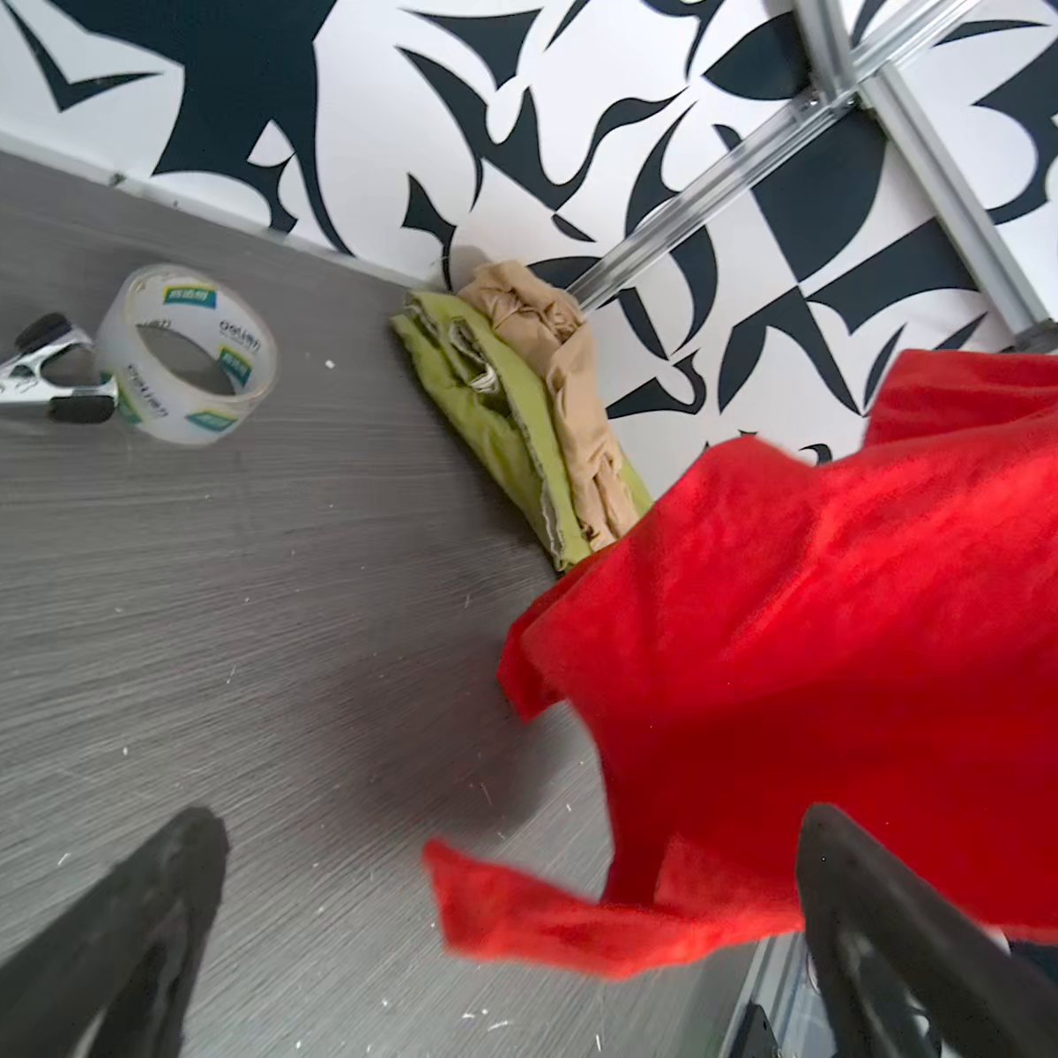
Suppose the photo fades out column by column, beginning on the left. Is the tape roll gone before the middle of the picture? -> Yes
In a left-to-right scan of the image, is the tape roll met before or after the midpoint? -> Before
